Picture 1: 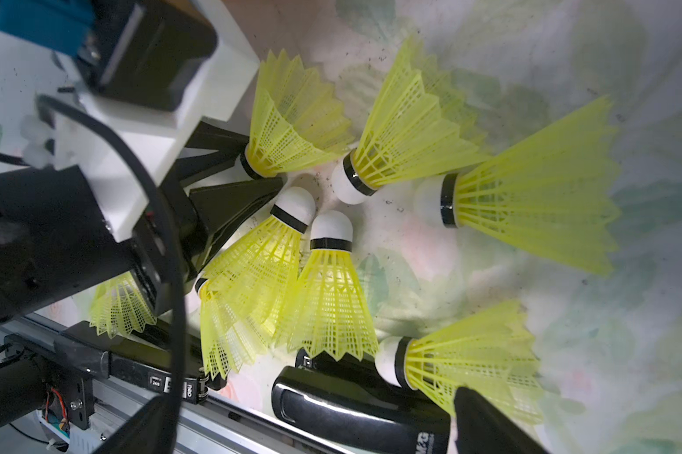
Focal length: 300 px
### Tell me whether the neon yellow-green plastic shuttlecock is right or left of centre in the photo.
Left.

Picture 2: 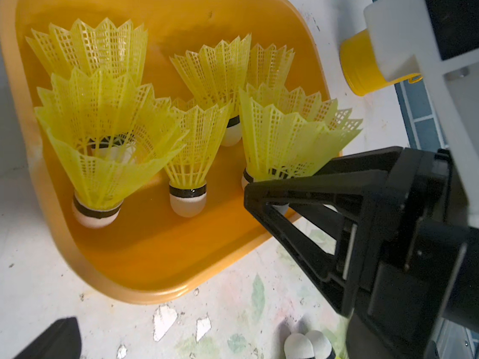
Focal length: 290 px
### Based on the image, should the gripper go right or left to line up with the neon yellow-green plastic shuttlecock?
Left.

